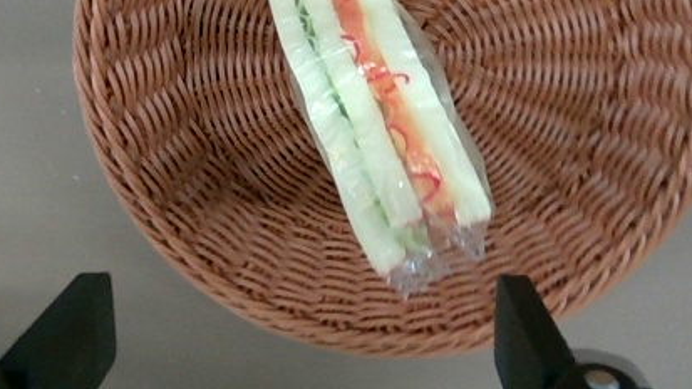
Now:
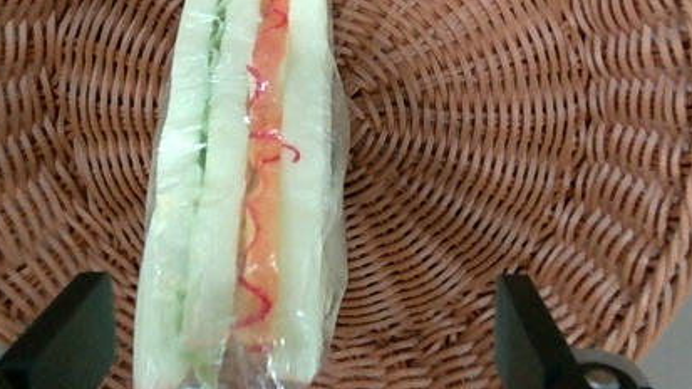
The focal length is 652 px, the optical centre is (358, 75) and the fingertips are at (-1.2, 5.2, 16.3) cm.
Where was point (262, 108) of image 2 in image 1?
[366, 58]
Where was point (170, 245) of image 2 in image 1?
[352, 174]
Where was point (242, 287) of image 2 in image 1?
[413, 178]
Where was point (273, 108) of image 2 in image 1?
[374, 54]
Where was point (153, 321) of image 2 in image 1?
[366, 224]
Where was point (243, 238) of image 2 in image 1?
[398, 148]
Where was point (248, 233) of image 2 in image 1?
[400, 143]
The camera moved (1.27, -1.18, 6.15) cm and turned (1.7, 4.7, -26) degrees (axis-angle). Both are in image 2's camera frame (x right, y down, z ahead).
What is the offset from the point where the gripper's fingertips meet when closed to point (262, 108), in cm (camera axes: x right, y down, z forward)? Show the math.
Match in image 1: (366, 58)
Lens distortion: small
Corrected for the turn = (366, 58) rotated by (-1.7, -4.7, 26) degrees = (317, 70)
Disparity in x = 317 - 262 = 55 px
Pixels from centre = 317 - 358 = -41 px
Depth = (focal length * move right - pixels from centre * move ahead) / disparity = (652 * 1.27 - (-41) * 6.15) / 55 = (828.04 - (-252.15)) / 55 = 1080.19 / 55 = 19.6 cm
Right of the camera = (x - centre x) * depth / focal length = (262 - 358) * 19.6 / 652 = -2.9 cm
Down from the camera = (y - centre y) * depth / focal length = (108 - 75) * 19.6 / 652 = 1.0 cm
From the fingertips = (right, down, depth) - fingertips = (-2.9, 1.0, 19.6) - (-1.2, 5.2, 16.3) = (-1.7, -4.2, 3.3) cm
Between the fingers? no
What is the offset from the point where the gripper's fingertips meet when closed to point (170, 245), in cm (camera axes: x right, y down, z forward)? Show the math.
Match in image 1: (352, 174)
Lens distortion: small
Corrected for the turn = (352, 174) rotated by (-1.7, -4.7, 26) degrees = (252, 169)
Disparity in x = 252 - 170 = 82 px
Pixels from centre = 252 - 358 = -106 px
Depth = (focal length * move right - pixels from centre * move ahead) / disparity = (652 * 1.27 - (-106) * 6.15) / 82 = (828.04 - (-651.9)) / 82 = 1479.94 / 82 = 18.0 cm
Right of the camera = (x - centre x) * depth / focal length = (170 - 358) * 18.0 / 652 = -5.2 cm
Down from the camera = (y - centre y) * depth / focal length = (245 - 75) * 18.0 / 652 = 4.7 cm
From the fingertips = (right, down, depth) - fingertips = (-5.2, 4.7, 18.0) - (-1.2, 5.2, 16.3) = (-4.0, -0.5, 1.7) cm
Between the fingers? no
